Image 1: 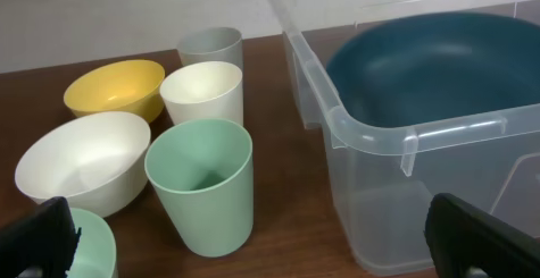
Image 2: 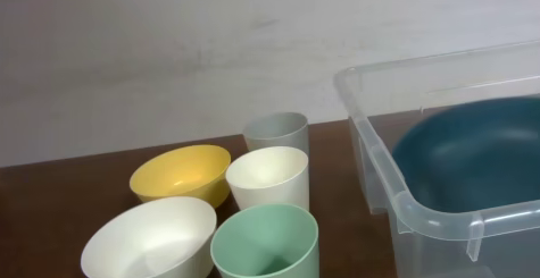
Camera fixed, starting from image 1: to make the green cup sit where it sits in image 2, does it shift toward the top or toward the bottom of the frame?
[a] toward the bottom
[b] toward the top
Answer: [a]
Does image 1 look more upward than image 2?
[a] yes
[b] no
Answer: [b]
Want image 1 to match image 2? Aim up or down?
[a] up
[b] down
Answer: [a]
